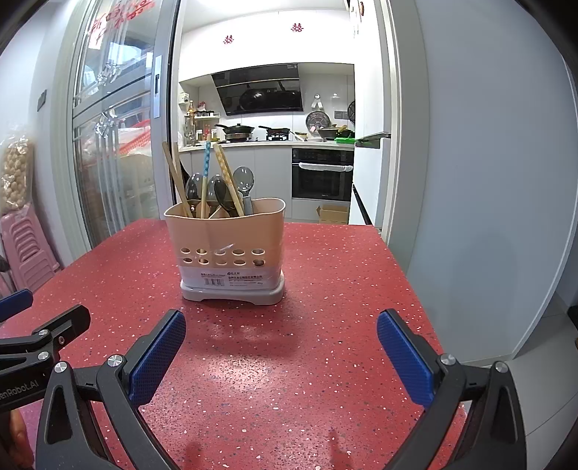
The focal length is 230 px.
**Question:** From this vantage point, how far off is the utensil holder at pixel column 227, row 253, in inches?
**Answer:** 10.8 inches or so.

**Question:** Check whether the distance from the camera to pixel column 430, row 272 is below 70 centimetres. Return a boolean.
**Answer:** true

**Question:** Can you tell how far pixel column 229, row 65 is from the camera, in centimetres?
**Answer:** About 172.2 centimetres from the camera.

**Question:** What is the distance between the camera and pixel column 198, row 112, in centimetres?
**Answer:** About 218.9 centimetres.

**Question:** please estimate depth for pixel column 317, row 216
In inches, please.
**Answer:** Somewhere near 81.7 inches.

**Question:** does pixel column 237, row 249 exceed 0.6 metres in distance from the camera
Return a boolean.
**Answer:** false

